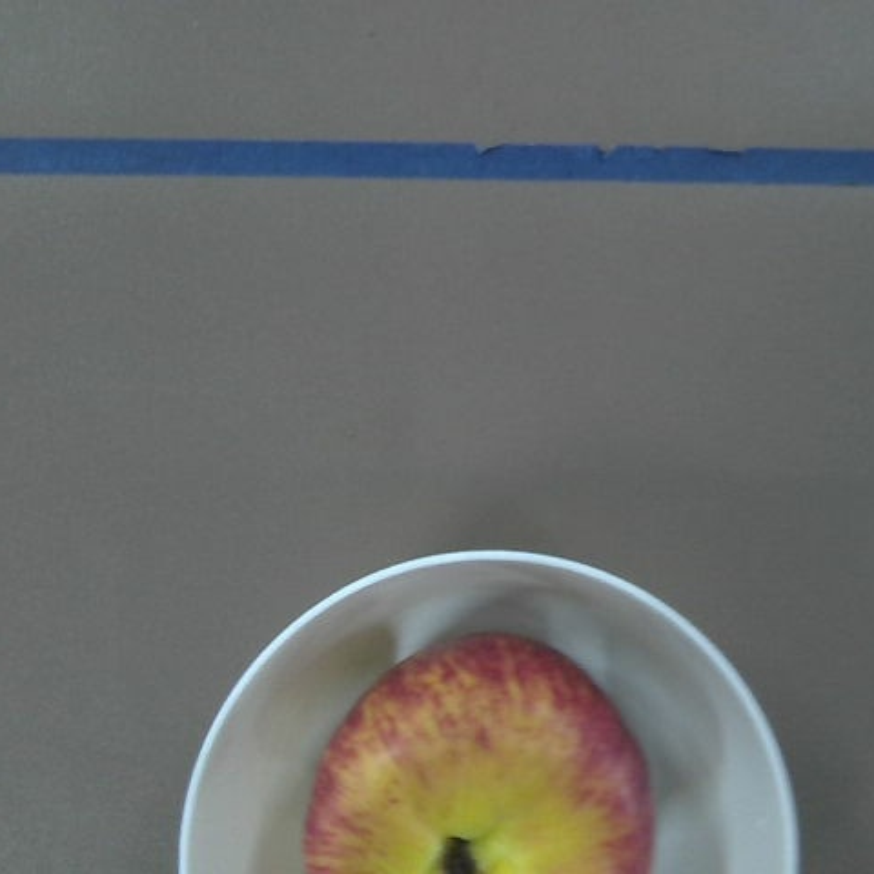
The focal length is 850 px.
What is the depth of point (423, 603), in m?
0.197
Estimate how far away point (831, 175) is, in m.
0.224
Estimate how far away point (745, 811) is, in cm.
18.7
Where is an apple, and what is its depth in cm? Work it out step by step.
Pixel: (487, 760)
Edges: (323, 753), (641, 753)
Size in pixels = 641 − 323 = 318 px
Physical size ≈ 7.0 cm
Depth = focal length × physical size ÷ size in pixels = 850 × 7.0 ÷ 318 = 18.7 cm
